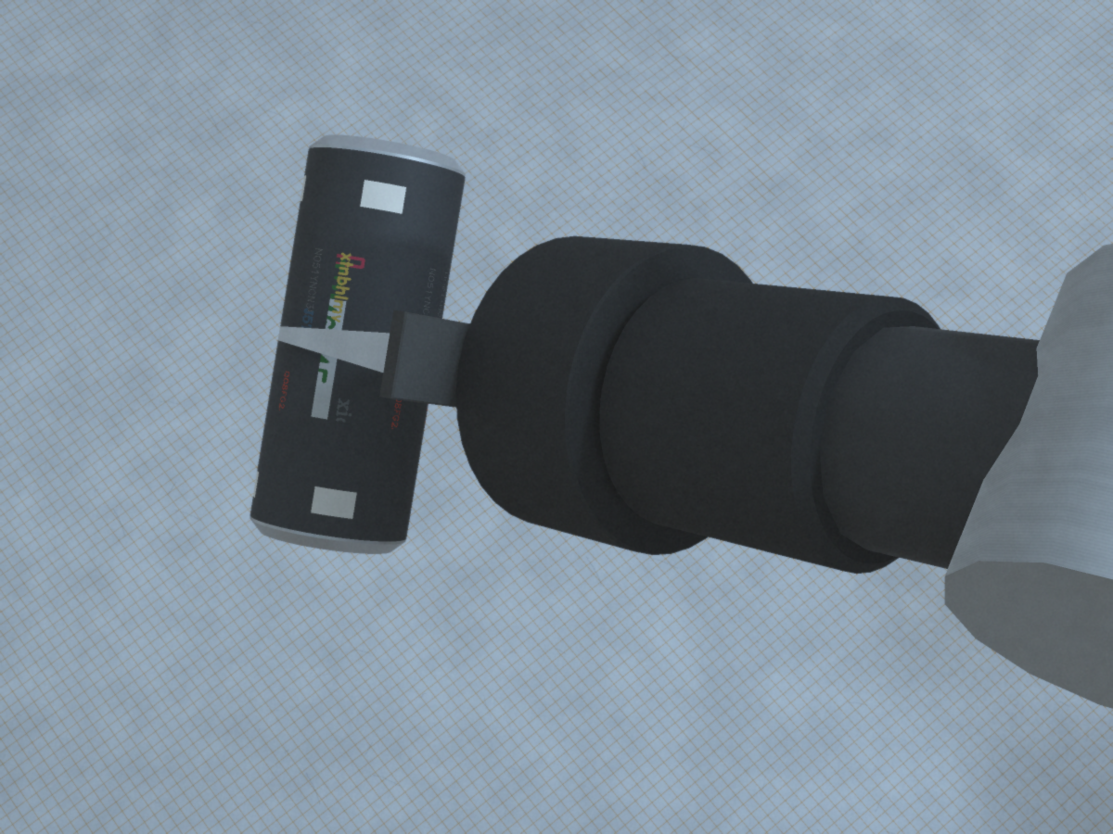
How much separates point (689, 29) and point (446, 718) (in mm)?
785

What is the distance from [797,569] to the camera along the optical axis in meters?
1.467

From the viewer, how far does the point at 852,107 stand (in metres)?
1.661

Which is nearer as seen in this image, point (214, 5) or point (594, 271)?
point (594, 271)

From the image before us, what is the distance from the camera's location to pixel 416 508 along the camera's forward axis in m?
1.498

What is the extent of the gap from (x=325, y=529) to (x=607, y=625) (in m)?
0.961

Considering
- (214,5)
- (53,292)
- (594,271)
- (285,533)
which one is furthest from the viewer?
(214,5)

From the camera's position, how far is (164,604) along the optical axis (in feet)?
4.813

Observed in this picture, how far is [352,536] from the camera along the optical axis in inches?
20.14

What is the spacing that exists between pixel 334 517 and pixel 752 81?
1.262 m

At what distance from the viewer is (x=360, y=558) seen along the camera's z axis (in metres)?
1.480

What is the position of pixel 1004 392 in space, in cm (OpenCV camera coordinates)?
(9.4, -0.5, 33.1)

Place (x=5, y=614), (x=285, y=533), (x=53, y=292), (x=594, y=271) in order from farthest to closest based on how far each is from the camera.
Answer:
(x=53, y=292)
(x=5, y=614)
(x=285, y=533)
(x=594, y=271)

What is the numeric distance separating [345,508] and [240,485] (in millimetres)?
1029

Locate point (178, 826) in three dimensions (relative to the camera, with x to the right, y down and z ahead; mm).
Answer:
(-332, 360, 1388)

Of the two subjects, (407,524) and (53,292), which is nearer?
(407,524)

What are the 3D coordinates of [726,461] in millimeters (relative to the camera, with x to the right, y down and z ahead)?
(40, 10, 372)

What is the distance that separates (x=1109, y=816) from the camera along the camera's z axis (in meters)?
1.374

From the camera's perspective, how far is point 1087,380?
1.023ft

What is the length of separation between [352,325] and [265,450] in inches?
2.07

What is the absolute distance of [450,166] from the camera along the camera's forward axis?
51.8cm

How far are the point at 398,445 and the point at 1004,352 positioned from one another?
232mm
